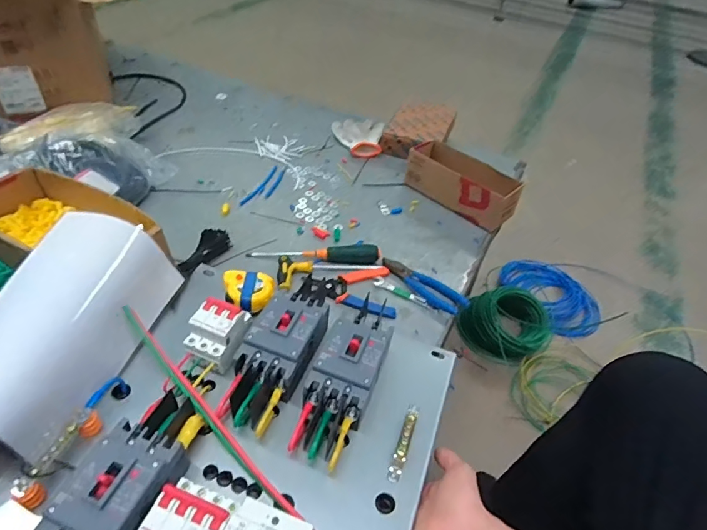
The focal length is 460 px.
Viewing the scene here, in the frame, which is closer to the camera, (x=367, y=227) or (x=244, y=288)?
(x=244, y=288)

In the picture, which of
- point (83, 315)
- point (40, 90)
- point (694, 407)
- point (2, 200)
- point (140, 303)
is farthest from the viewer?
point (40, 90)

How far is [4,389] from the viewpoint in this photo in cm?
47.8

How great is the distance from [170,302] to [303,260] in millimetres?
227

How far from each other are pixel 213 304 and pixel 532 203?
1571 millimetres

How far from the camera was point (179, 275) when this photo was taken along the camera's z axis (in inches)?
26.96

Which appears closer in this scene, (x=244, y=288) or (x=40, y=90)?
(x=244, y=288)

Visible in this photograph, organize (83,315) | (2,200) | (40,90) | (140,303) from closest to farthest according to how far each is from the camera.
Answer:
1. (83,315)
2. (140,303)
3. (2,200)
4. (40,90)

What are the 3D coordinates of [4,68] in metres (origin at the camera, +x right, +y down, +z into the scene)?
(-0.768, -0.433, 1.022)

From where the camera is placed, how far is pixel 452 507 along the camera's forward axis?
1.541ft

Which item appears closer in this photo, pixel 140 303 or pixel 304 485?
pixel 304 485

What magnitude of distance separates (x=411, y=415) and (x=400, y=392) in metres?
0.05

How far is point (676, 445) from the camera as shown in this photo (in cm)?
49.2

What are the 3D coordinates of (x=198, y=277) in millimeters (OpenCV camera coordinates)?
(-243, 20, 726)

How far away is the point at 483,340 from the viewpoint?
4.066ft

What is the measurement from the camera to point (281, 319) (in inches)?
23.13

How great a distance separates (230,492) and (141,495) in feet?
0.31

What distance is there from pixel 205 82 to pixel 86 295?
93.3 centimetres

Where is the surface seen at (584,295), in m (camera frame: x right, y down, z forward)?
(0.705, 0.093, 1.416)

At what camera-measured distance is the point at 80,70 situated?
108.2 cm

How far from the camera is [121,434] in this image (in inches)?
19.07

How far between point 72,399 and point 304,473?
278 millimetres

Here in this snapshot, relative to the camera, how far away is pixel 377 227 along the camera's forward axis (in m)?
0.90
